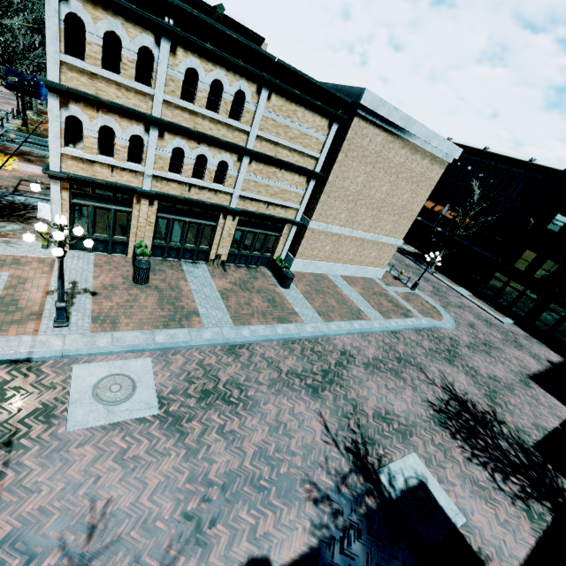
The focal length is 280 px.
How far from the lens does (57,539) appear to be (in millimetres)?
5234

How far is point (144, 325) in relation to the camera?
10164 mm

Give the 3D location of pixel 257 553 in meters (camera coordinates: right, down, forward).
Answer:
(-0.54, 5.81, 6.09)

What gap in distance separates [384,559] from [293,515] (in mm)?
2404

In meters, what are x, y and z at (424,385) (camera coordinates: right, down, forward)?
(6.71, 4.83, 13.38)

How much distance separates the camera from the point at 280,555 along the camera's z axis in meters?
6.18

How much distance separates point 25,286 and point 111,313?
2.97 metres

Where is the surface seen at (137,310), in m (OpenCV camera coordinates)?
(-5.48, 1.05, 10.66)

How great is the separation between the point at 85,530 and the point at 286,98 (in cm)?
1514

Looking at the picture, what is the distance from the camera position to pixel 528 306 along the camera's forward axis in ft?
85.4

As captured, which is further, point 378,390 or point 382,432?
point 378,390

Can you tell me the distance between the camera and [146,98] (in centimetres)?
1032

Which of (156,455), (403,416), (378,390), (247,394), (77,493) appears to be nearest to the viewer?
(77,493)

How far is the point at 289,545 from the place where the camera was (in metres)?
6.40

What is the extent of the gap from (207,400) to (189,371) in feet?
3.92

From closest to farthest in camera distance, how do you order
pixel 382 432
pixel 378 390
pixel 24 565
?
pixel 24 565 → pixel 382 432 → pixel 378 390

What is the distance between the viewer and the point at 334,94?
12953mm

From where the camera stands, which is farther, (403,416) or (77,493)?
(403,416)

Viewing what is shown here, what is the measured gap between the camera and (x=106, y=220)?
40.4ft

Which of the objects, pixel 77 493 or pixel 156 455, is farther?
pixel 156 455

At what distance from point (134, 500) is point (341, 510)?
200 inches

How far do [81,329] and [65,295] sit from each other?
1.86 meters

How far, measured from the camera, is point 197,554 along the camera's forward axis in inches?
226
